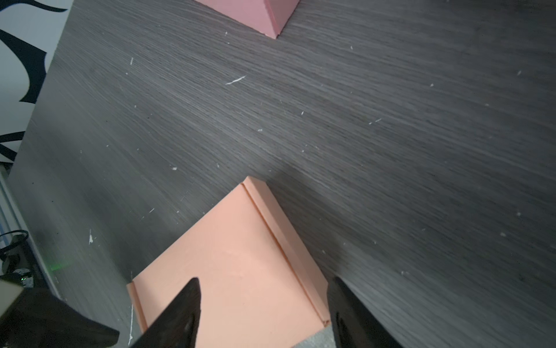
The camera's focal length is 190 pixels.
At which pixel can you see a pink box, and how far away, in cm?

(x=265, y=15), 17.0 centimeters

